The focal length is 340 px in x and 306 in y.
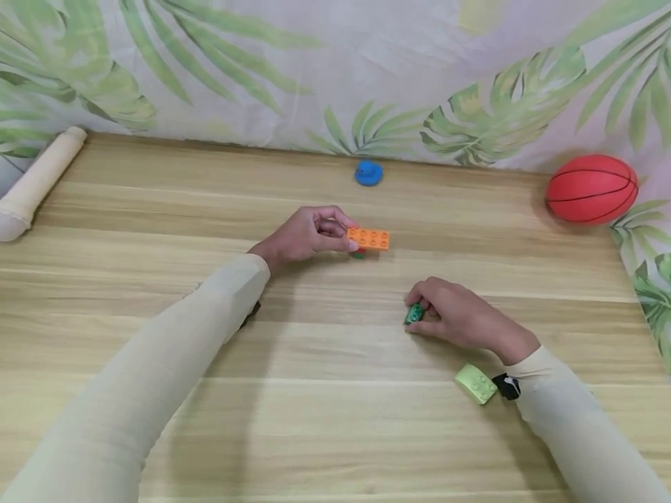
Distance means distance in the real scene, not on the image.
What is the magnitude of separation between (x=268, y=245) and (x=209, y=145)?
1.033 ft

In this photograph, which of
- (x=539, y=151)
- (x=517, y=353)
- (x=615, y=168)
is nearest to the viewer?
(x=517, y=353)

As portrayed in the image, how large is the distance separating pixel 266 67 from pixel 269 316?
37.1 centimetres

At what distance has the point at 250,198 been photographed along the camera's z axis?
582 mm

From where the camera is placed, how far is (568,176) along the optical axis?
1.788 feet

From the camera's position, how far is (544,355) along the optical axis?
344 millimetres

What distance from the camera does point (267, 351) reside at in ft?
1.493

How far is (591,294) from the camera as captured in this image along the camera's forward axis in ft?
1.686

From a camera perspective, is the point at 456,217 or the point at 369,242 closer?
the point at 369,242

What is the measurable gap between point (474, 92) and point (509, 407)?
0.485 meters

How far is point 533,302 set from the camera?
0.508m

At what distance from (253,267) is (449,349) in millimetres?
294

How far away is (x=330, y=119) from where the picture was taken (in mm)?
543

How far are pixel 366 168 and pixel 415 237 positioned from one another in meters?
0.158

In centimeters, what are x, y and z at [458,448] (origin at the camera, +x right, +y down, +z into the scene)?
(15.3, 27.2, 40.7)

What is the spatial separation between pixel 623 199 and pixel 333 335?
1.655 ft

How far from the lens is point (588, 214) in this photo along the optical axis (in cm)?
53.4

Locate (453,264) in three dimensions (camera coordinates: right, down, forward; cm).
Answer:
(19.2, 2.3, 53.8)

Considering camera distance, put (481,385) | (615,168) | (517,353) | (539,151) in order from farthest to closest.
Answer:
(539,151)
(615,168)
(481,385)
(517,353)

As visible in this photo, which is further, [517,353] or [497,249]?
[497,249]

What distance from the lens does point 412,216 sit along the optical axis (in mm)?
581

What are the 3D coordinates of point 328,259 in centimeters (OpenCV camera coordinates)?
(-1.0, 1.4, 53.6)

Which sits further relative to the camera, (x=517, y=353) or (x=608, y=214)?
(x=608, y=214)
